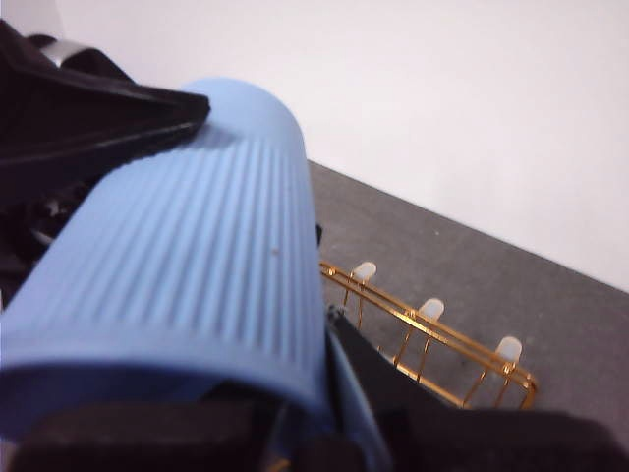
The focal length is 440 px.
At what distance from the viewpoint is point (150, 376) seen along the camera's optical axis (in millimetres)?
142

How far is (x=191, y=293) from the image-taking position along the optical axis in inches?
3.59

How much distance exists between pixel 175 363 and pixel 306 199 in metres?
0.08

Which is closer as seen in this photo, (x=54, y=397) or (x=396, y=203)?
(x=54, y=397)

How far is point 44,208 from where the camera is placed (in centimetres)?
16.5

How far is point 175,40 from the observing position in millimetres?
949

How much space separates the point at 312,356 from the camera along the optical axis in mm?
99

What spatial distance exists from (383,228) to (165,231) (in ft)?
2.24

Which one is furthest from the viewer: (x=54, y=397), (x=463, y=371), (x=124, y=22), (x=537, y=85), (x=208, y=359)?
(x=124, y=22)

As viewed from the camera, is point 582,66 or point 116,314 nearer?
point 116,314

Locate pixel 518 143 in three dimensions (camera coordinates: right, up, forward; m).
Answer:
(0.293, 0.137, 0.665)

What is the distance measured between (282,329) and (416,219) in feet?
2.36

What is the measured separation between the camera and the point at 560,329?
2.000ft

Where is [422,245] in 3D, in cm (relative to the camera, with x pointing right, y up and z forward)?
(16.6, -1.8, 73.8)

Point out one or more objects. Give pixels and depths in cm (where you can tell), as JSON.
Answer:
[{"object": "rack", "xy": [432, 324]}, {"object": "blue ribbed cup", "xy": [197, 245], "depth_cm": 10.0}]

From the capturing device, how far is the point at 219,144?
14.0 cm

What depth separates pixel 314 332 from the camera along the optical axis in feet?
0.35

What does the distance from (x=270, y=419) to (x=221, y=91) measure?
0.432 ft
